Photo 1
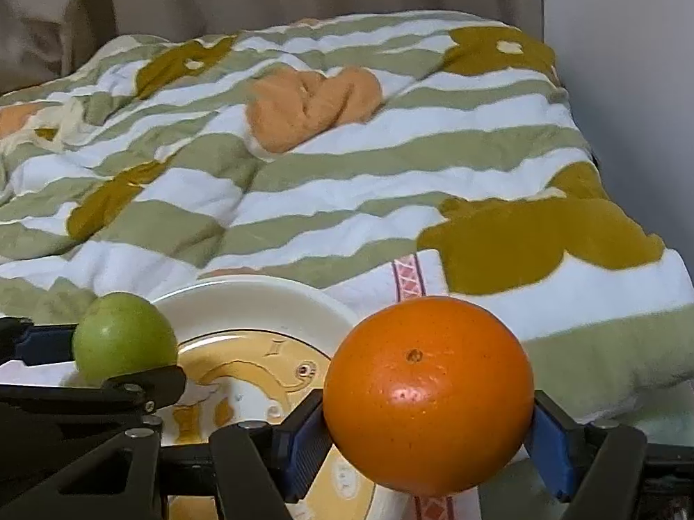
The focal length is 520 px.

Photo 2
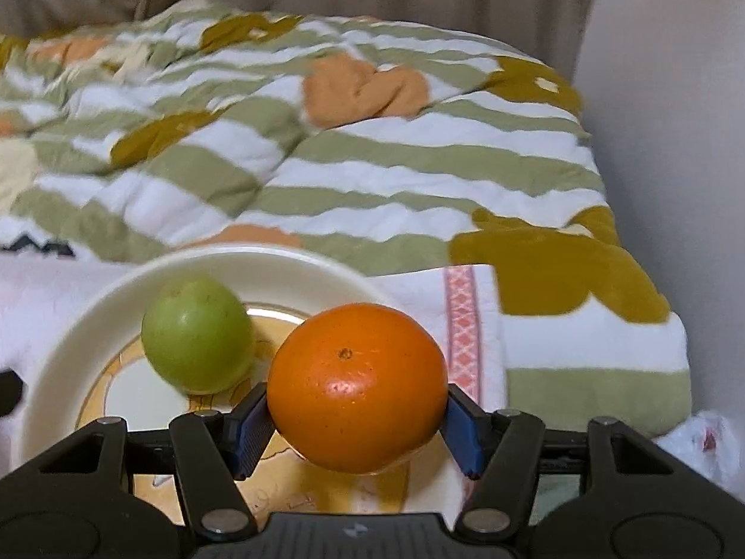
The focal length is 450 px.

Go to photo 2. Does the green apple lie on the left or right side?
left
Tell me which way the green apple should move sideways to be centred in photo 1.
right
